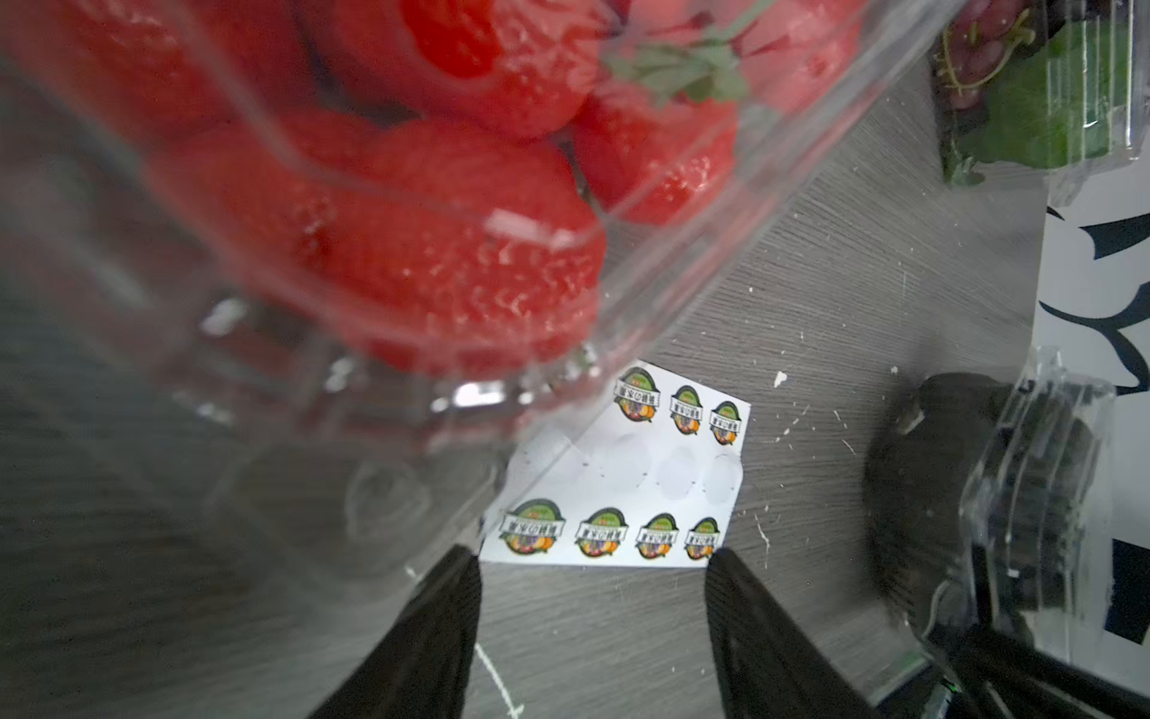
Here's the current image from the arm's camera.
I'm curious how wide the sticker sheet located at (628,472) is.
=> Around 6.9 centimetres, I'd say.
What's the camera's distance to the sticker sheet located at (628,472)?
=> Estimated at 15.2 centimetres.
